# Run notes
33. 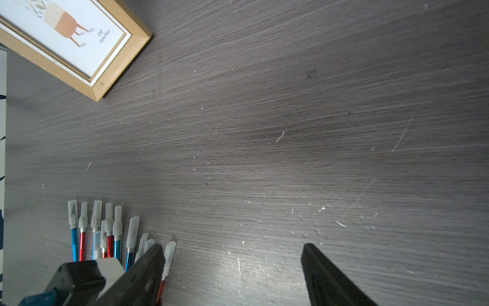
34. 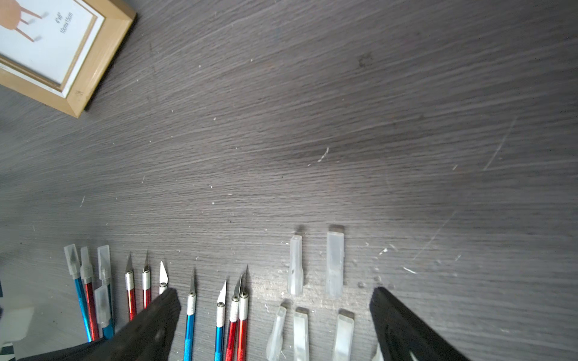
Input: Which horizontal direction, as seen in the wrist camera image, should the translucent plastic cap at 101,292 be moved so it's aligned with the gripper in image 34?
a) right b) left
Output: a)
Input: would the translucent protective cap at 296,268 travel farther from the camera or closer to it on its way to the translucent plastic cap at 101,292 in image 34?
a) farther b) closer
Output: a)
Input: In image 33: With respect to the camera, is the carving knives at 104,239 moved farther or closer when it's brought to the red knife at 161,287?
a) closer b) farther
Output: a)
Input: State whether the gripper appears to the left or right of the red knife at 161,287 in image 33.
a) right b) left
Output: a)
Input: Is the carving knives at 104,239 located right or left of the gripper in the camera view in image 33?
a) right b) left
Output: b)
